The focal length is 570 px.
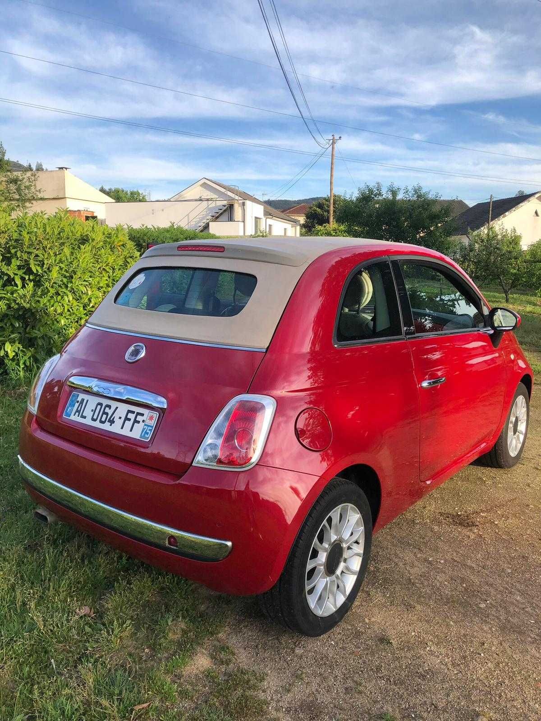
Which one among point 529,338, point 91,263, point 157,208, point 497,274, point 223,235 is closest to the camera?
point 91,263

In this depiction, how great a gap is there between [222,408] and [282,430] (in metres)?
0.25

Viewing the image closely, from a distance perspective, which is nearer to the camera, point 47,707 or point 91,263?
point 47,707

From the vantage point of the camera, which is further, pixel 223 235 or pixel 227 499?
pixel 223 235

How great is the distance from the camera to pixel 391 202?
2522cm

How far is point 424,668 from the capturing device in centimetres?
236

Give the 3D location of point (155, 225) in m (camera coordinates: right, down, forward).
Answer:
(-9.78, -11.55, 48.62)

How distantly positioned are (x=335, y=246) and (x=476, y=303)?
4.58ft

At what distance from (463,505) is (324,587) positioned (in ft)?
5.76

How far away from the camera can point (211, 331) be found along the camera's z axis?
8.08 ft

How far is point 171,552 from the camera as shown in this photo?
7.35 feet

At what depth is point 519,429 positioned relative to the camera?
4.57 m

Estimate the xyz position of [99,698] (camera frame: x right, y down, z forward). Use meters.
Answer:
(-0.63, 1.24, 2.09)

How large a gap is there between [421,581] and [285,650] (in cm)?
90

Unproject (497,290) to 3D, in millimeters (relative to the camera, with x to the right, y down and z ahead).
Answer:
(10358, -3193, 25969)

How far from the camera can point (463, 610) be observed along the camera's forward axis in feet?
9.03

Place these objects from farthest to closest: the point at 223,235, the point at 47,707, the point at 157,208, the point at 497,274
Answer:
the point at 157,208
the point at 223,235
the point at 497,274
the point at 47,707

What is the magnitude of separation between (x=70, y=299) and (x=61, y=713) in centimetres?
497

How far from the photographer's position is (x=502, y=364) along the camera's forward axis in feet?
12.8

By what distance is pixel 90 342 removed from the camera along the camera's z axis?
2.79 m

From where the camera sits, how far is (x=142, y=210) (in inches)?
1946

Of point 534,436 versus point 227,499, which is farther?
point 534,436

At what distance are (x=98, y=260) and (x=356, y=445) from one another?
18.0ft
